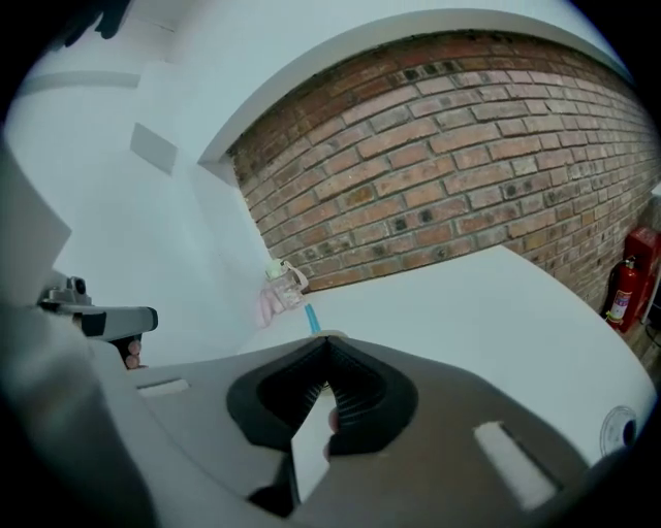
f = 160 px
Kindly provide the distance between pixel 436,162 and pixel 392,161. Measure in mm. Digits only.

122

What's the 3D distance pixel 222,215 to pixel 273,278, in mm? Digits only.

312

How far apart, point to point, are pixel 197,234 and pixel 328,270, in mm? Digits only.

470

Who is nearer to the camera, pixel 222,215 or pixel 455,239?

pixel 455,239

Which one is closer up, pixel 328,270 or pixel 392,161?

pixel 392,161

